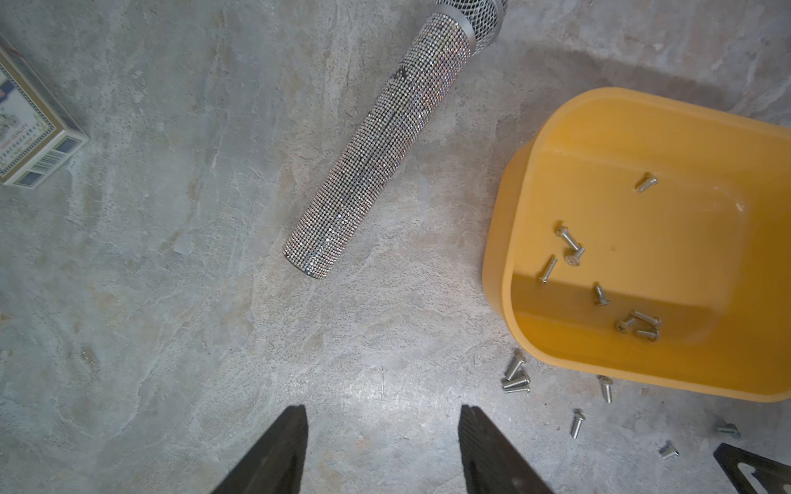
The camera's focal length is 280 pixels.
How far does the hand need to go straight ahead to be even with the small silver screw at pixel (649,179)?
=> roughly 168 millimetres
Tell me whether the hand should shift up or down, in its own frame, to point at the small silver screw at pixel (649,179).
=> up
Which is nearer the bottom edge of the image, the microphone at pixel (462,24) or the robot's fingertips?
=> the robot's fingertips
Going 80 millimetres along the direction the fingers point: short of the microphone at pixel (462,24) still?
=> yes
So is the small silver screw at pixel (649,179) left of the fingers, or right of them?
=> right
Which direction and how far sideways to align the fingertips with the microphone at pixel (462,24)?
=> 49 millimetres to the right
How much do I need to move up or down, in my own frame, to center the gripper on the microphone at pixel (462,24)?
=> 132 millimetres up
